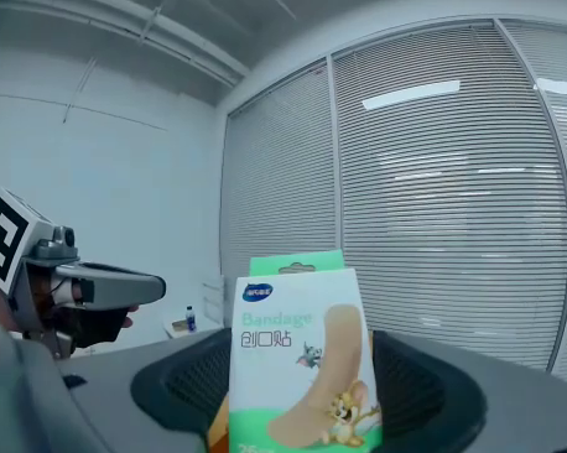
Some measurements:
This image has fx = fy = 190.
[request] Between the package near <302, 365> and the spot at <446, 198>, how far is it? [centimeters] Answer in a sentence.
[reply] The distance separating the spot at <446, 198> and the package near <302, 365> is roughly 89 centimeters.
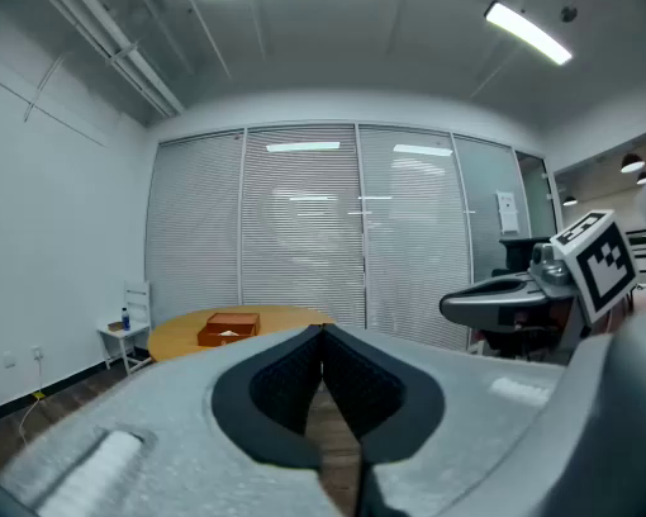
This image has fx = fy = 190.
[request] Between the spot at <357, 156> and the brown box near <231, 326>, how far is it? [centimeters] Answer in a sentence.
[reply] The distance separating the brown box near <231, 326> and the spot at <357, 156> is roughly 170 centimeters.
